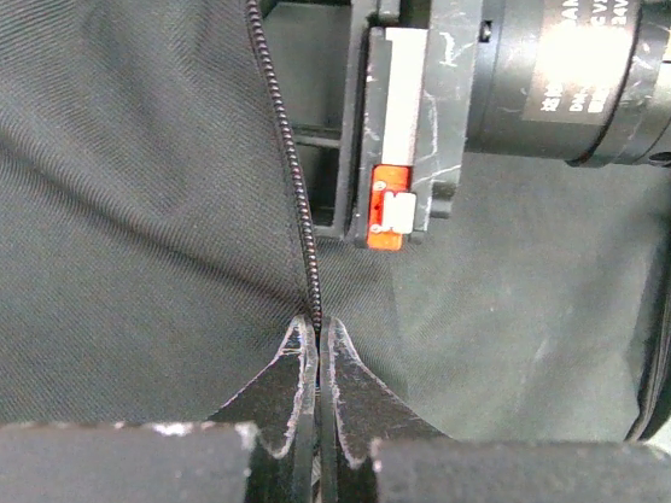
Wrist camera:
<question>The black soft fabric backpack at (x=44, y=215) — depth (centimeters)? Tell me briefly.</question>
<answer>Looks like 16.2 cm.</answer>
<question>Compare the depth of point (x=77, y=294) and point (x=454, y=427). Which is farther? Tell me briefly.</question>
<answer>point (x=454, y=427)</answer>
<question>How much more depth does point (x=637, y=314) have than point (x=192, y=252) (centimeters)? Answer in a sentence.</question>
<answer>Depth difference is 14.8 cm.</answer>
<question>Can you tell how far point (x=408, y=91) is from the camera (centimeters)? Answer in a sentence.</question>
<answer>I'd estimate 11.5 cm.</answer>
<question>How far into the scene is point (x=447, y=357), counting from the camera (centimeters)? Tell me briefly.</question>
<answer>24.8 cm.</answer>
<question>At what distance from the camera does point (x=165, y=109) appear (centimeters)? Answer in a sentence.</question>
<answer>It's roughly 15.4 cm from the lens.</answer>
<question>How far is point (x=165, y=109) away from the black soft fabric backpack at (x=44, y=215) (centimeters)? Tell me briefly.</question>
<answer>Around 5.2 cm, point to point.</answer>
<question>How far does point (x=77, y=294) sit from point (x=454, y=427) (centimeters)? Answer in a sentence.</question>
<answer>My estimate is 17.8 cm.</answer>
